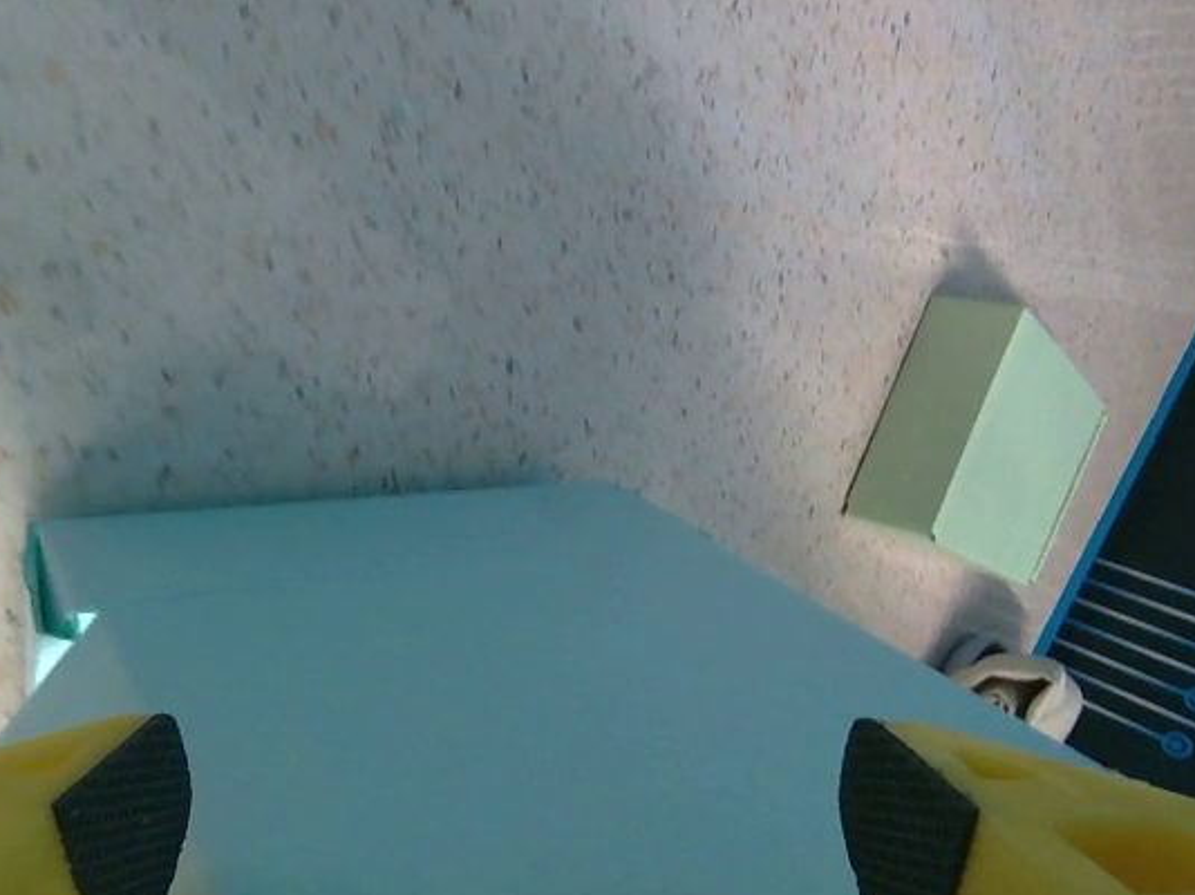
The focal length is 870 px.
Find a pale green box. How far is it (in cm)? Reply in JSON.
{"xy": [990, 421], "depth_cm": 36.3}
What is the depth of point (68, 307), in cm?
16.9
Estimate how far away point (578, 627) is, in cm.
17.3
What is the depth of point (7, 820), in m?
0.066
